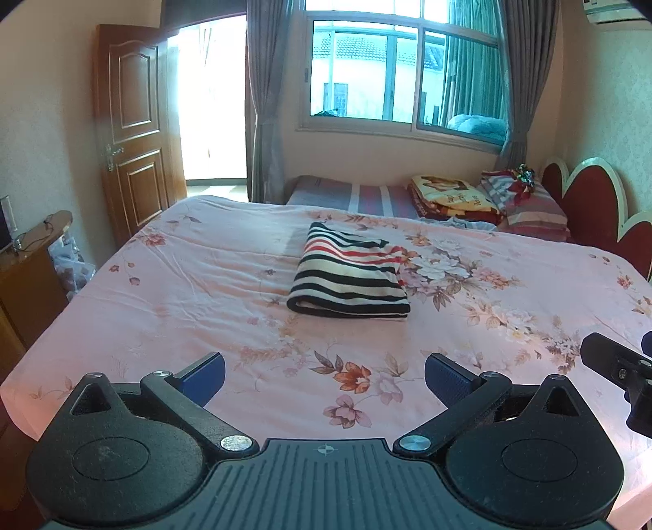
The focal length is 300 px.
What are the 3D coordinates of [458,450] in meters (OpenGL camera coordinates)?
(0.029, -0.037, -0.055)

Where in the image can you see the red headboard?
[591,204]

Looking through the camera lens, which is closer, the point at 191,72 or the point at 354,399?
the point at 354,399

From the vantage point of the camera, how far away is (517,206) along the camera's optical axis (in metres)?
1.52

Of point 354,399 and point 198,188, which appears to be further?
point 198,188

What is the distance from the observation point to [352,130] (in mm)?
2063

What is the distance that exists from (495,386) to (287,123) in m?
2.37

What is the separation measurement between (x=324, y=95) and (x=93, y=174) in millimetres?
1833

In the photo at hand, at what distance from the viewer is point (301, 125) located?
6.838 feet

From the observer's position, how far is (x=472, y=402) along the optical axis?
0.08 m

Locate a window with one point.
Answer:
[399,78]

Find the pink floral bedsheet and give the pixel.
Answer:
(183, 285)

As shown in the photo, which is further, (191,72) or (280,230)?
(191,72)

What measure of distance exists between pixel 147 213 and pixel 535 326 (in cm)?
257.9

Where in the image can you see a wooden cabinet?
[28,277]

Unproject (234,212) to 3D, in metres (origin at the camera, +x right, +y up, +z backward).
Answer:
(-0.284, 0.213, -0.888)

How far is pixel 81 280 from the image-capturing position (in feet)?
4.18

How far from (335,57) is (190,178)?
7.643 ft

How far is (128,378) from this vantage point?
379 mm

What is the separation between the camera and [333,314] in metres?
0.55

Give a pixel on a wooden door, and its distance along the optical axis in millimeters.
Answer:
(130,131), 1694 millimeters

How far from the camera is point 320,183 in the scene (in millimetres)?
2134

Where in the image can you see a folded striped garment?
(350,277)
